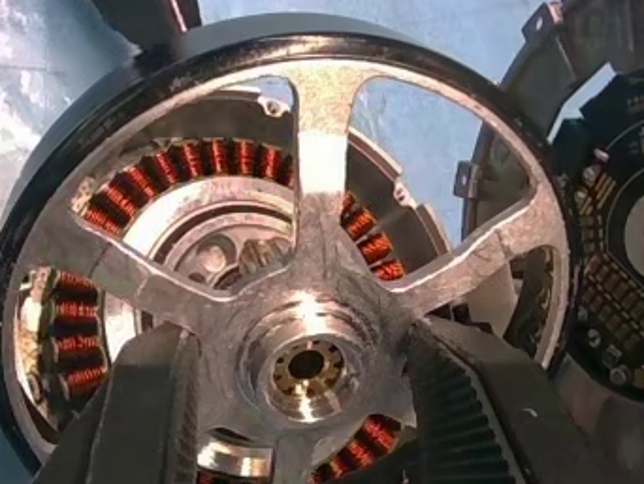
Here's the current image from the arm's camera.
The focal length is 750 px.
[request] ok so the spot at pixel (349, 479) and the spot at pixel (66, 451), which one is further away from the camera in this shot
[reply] The spot at pixel (349, 479), by depth.
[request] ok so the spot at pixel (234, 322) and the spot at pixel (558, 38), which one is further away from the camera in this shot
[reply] The spot at pixel (558, 38), by depth.
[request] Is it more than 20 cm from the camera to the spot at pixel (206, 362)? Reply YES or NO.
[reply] NO.
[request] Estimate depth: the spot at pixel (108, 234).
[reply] It's roughly 9.4 cm from the lens.
